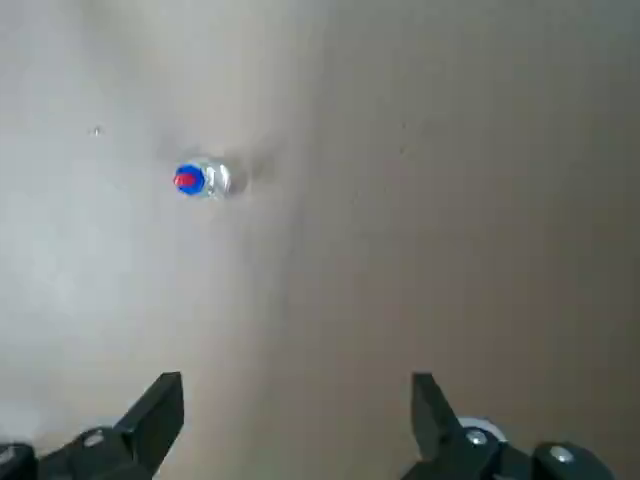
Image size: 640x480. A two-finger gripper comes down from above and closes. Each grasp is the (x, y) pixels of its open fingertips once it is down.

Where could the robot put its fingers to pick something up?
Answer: [[200, 203], [202, 157]]

